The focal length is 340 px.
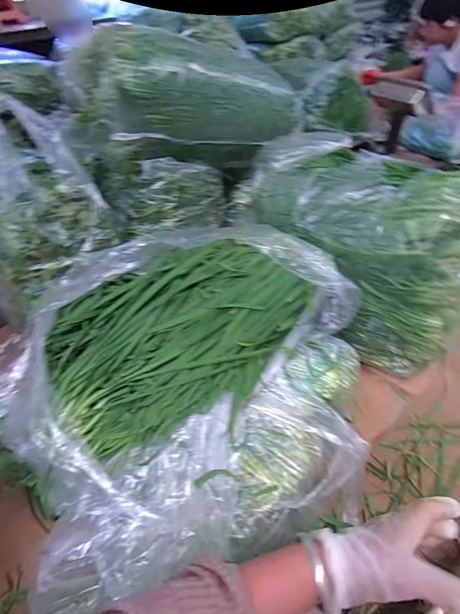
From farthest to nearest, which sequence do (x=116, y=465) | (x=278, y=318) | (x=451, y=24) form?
1. (x=451, y=24)
2. (x=278, y=318)
3. (x=116, y=465)

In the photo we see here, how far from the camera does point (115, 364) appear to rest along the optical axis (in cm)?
55.4

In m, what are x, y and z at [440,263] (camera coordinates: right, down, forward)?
(0.381, -0.078, 0.620)

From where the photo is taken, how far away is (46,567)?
0.467 m

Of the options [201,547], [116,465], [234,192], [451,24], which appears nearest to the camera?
[201,547]

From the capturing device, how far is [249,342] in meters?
0.585

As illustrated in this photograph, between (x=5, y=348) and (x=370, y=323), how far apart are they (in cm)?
72.6

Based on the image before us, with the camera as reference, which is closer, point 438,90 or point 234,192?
point 234,192

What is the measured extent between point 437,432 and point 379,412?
0.230 meters

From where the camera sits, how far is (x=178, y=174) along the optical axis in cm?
82.4

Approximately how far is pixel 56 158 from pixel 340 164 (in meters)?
0.630

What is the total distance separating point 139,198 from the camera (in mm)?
837

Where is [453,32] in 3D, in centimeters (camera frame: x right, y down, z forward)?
(110.2, -135.1, 168.4)

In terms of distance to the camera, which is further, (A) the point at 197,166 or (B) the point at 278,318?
(A) the point at 197,166

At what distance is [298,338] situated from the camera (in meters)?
0.616

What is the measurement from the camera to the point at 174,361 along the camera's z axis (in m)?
0.560

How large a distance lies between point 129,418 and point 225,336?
19.8 cm

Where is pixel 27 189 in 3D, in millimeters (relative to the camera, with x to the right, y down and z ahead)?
(-424, -246, 715)

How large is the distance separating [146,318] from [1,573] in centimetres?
67.2

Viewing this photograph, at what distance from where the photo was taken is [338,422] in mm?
515

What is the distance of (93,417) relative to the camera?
1.711 ft

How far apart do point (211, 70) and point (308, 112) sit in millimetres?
1271

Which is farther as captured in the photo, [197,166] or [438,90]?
[438,90]
